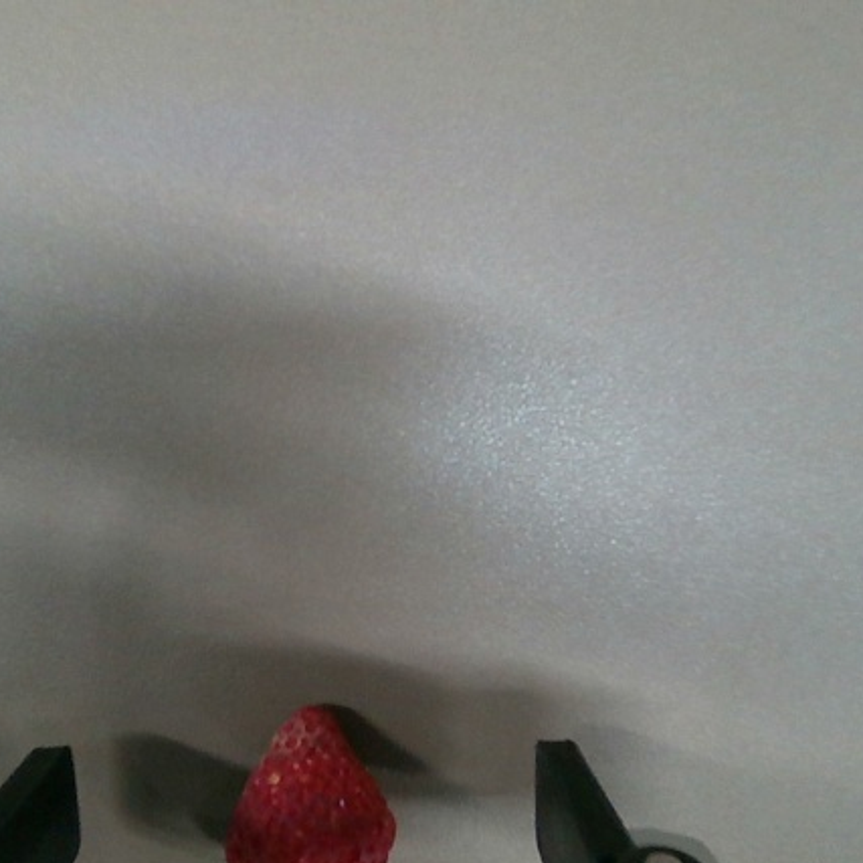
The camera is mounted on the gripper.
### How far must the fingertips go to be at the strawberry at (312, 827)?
~1.0 inches

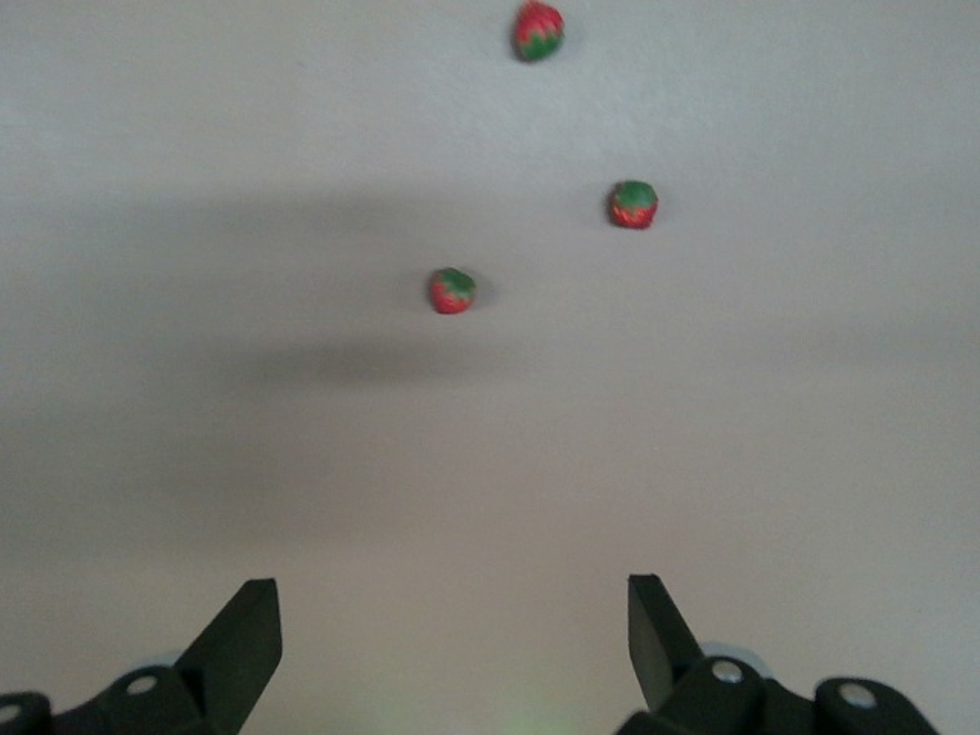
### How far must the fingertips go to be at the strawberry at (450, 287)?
~11.1 inches

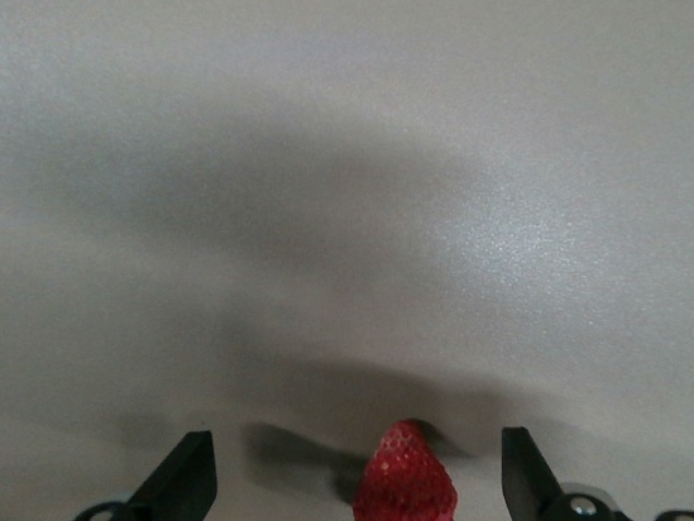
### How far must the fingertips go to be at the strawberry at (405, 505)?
~1.2 inches

